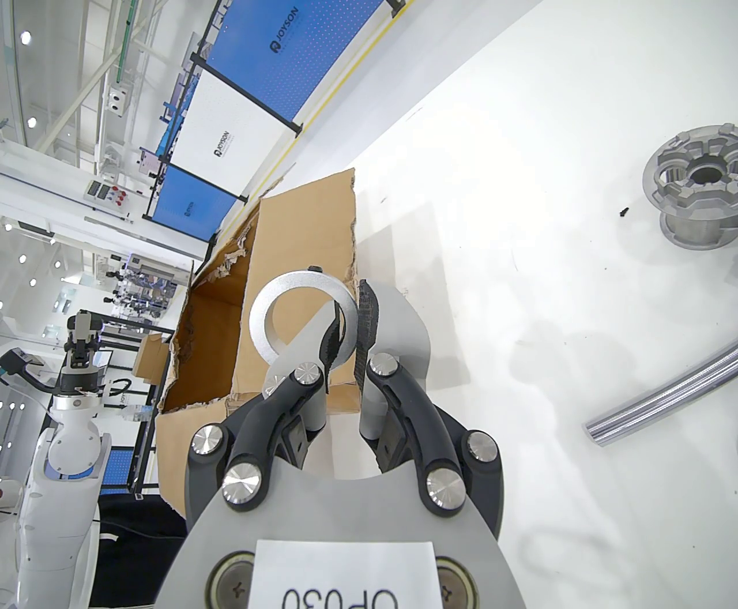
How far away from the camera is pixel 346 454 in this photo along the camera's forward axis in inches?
12.91

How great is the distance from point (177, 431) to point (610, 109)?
1.763 ft

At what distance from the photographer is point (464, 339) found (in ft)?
0.847

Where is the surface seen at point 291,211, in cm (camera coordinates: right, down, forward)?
(-6.9, -8.7, 29.9)

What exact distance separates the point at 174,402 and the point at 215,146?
3.712 meters

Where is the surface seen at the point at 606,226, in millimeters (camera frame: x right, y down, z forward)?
(192, -50, 195)

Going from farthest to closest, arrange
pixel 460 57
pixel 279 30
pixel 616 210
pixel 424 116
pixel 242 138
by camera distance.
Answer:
pixel 242 138 > pixel 279 30 > pixel 460 57 > pixel 424 116 > pixel 616 210

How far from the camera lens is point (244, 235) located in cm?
38.3

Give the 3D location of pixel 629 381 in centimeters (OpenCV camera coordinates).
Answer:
(17.6, 5.7, 16.1)

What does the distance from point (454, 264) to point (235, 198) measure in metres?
4.248

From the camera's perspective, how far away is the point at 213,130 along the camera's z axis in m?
3.090

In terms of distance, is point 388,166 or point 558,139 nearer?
point 558,139

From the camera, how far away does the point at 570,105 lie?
241 mm

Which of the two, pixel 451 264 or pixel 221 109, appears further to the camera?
pixel 221 109

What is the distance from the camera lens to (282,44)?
91.62 inches

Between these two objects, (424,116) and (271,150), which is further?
(271,150)

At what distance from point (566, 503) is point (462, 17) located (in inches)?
85.65

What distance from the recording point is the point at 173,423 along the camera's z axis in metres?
0.318

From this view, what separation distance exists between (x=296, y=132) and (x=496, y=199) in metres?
3.268

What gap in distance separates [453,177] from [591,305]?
210 millimetres

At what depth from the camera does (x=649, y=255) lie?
17.0 centimetres

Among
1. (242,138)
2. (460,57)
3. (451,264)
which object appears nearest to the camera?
(451,264)

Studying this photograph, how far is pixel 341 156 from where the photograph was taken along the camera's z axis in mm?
2132
